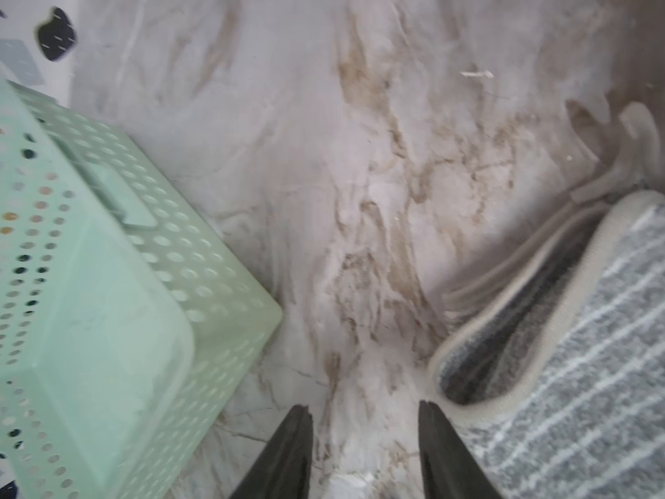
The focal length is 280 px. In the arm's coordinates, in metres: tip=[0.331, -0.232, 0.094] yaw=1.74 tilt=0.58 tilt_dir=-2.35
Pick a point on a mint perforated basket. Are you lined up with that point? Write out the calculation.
Mint perforated basket: pixel (126, 323)
Going straight down, the gripper lands at: (414, 346)
Offset right in the picture ≈ -0.269 m
Offset up in the picture ≈ -0.006 m (measured in the arm's xy plane; from this camera angle, the point appears above the landing spot)
Picture right, in the arm's axes = (cos(yaw), sin(yaw)) = (cos(1.74), sin(1.74)) = (-0.168, 0.986)
Picture up, in the arm's axes = (-sin(yaw), cos(yaw)) = (-0.986, -0.168)
Move = offset right · picture right + offset up · picture up = -0.269 · (-0.168, 0.986) + (-0.006) · (-0.986, -0.168) = (0.051, -0.264) m
Target = tip + move = (0.331, -0.232) + (0.051, -0.264) = (0.382, -0.496) m
Length of the move = √(0.051² + (-0.264)²) = 0.269 m
Lined up (within 0.02 m)? 0.269 ≥ 0.02, so no
